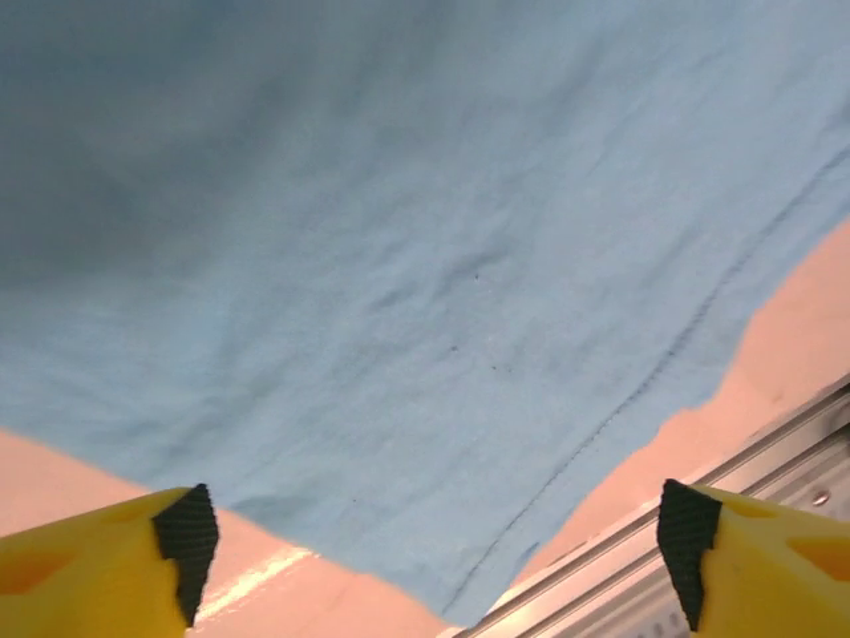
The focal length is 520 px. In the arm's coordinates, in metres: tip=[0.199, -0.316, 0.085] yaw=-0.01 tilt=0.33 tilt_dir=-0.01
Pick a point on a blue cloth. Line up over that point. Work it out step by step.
Blue cloth: at (379, 269)
Where the gripper would land: (353, 335)
Error right in the picture ≈ 0.009 m
Error up in the picture ≈ 0.020 m
Picture right, in the arm's axes = (cos(yaw), sin(yaw)) = (cos(-0.01), sin(-0.01)) = (1.000, -0.010)
Picture up, in the arm's axes = (-sin(yaw), cos(yaw)) = (0.010, 1.000)
Move = error right · picture right + error up · picture up = 0.009 · (1.000, -0.010) + 0.020 · (0.010, 1.000) = (0.009, 0.020) m
New position = tip + move = (0.199, -0.316) + (0.009, 0.020) = (0.208, -0.296) m
Distance to move = √(0.009² + 0.020²) = 0.022 m
Already lined up (within 0.02 m)? 0.022 ≥ 0.02, so no
